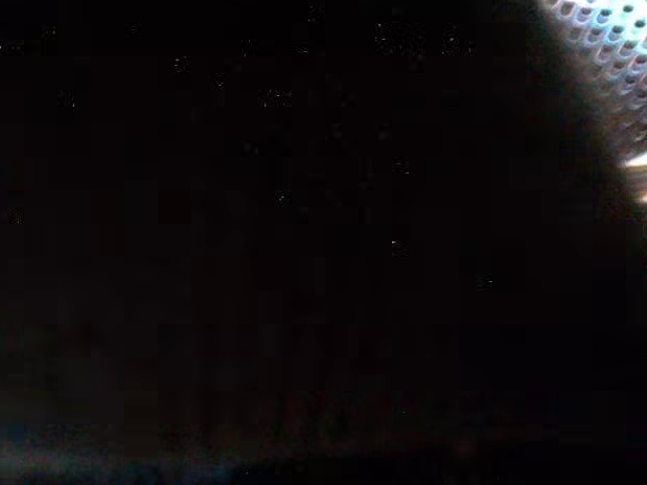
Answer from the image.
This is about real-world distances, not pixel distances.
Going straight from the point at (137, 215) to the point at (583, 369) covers 8.0 cm.
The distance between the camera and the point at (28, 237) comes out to 6.4 cm.
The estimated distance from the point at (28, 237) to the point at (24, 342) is 1.6 cm.
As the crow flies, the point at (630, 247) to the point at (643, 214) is 1.0 cm.
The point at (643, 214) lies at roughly 8.8 cm from the camera.
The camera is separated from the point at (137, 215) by 6.8 cm.
